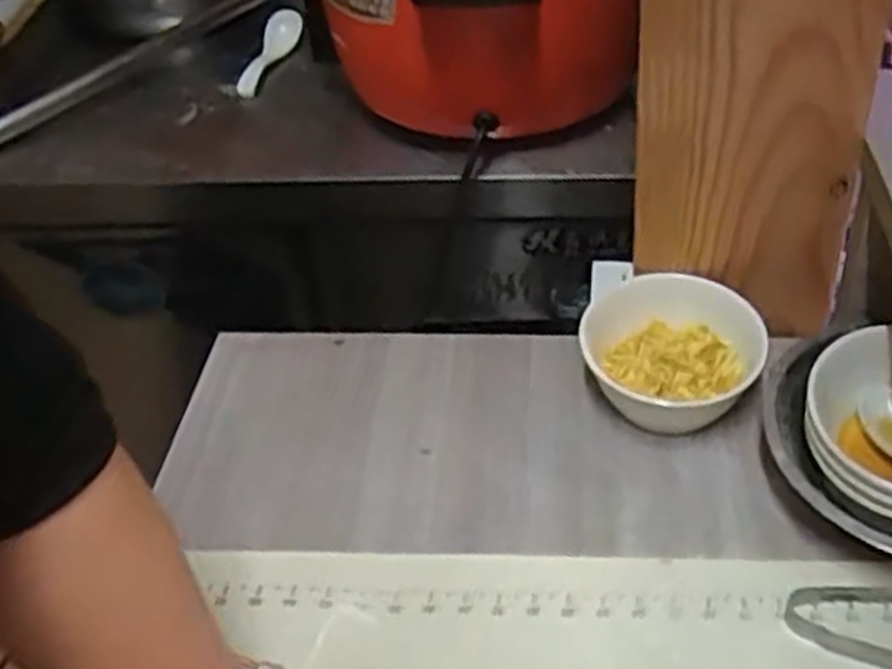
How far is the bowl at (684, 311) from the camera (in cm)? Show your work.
Edge pixels: (580, 354), (768, 354)
Actual size parallel to the image plane ≈ 12.9 cm
Apparent size = 768 - 580 = 188 px
Focal length ≈ 950 px
Depth = focal length * actual size / apparent size = 950 * 12.9 / 188 = 65.2 cm
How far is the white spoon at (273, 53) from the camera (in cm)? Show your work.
Edge pixels: (292, 8), (247, 99)
Actual size parallel to the image plane ≈ 10.7 cm
Apparent size = sqrt((292 - 247)^2 + (99 - 8)^2) = 102 px
Depth = focal length * actual size / apparent size = 950 * 10.7 / 102 = 99.7 cm
